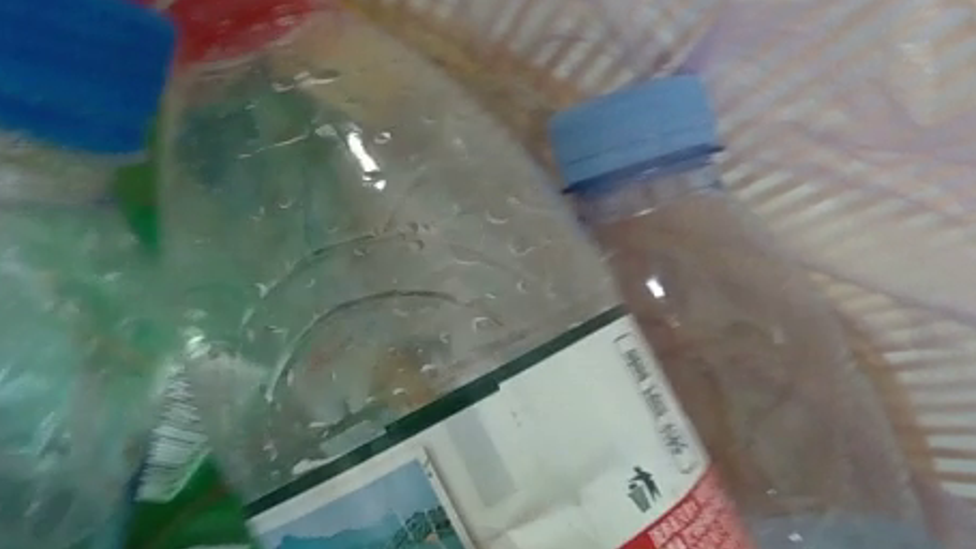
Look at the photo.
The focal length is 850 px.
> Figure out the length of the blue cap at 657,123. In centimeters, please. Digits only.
3.0
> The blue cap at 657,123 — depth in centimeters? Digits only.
15.3
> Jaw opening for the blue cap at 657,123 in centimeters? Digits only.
1.5
